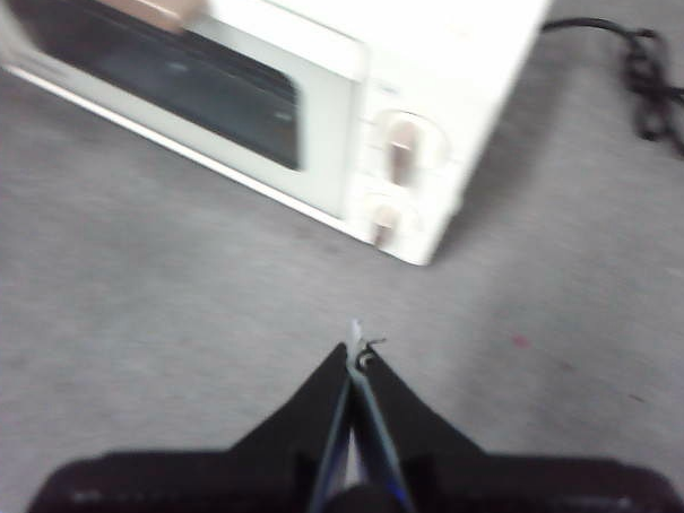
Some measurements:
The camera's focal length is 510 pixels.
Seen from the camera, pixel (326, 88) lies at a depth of 26.6 cm.
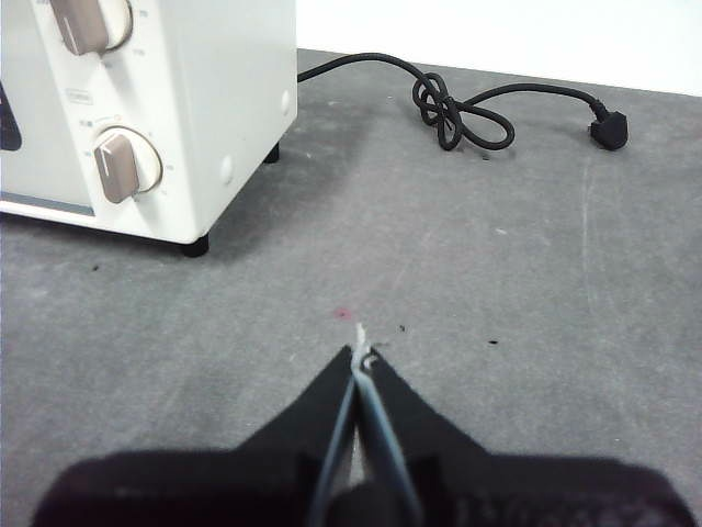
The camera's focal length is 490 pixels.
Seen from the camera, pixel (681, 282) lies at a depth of 34.2 cm.
